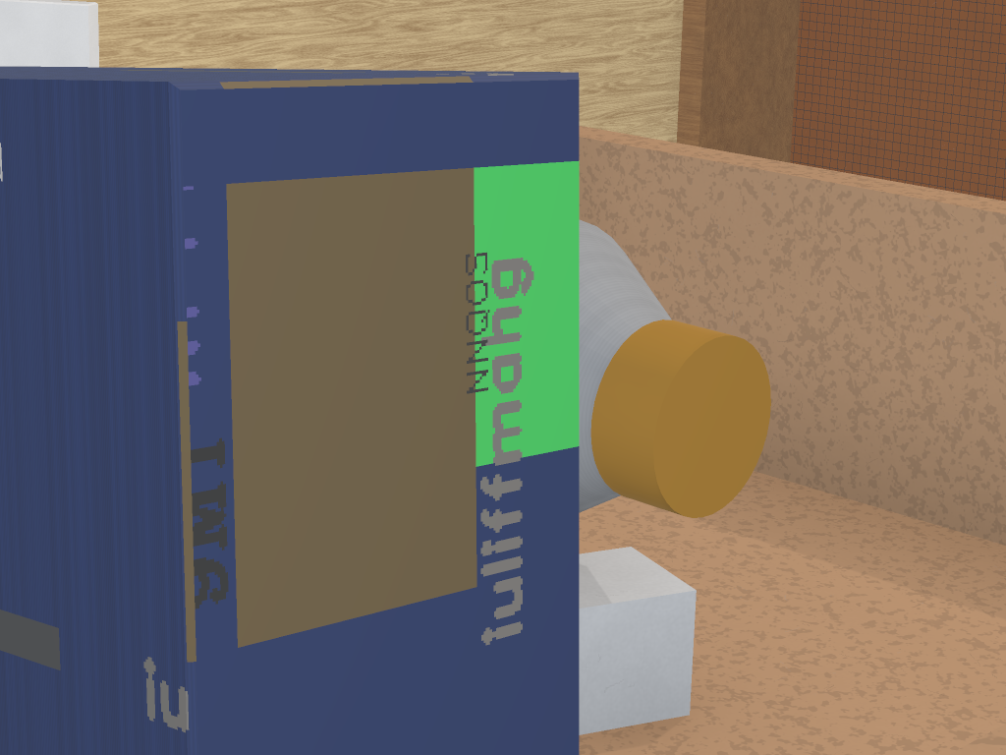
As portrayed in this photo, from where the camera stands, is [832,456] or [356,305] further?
[832,456]

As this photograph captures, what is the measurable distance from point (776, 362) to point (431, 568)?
0.932 ft

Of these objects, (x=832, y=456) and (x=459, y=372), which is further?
(x=832, y=456)

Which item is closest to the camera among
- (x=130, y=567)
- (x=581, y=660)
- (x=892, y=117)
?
(x=130, y=567)

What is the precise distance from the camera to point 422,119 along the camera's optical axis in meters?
0.23

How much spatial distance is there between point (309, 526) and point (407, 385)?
19mm

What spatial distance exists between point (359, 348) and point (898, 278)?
0.909 feet

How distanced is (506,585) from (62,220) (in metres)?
0.07

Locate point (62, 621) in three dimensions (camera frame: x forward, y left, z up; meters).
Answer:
(0.232, 0.046, -0.026)

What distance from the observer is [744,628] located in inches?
16.86

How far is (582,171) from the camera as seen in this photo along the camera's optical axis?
545 millimetres

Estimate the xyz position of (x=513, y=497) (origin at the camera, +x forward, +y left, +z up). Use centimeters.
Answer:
(24.7, -0.1, -1.4)

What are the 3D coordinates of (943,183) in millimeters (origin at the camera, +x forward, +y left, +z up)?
(3910, -782, 344)

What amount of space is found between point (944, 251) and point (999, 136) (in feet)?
11.32

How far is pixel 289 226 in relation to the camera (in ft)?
0.72

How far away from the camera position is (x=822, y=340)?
1.649ft

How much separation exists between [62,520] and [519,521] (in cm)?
5.1

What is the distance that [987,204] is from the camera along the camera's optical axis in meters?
0.47

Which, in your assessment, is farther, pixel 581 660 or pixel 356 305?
pixel 581 660

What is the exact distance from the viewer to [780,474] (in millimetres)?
518

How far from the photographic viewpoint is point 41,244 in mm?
226

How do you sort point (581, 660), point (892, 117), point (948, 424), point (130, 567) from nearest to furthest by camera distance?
point (130, 567) → point (581, 660) → point (948, 424) → point (892, 117)

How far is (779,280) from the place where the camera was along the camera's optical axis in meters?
0.51
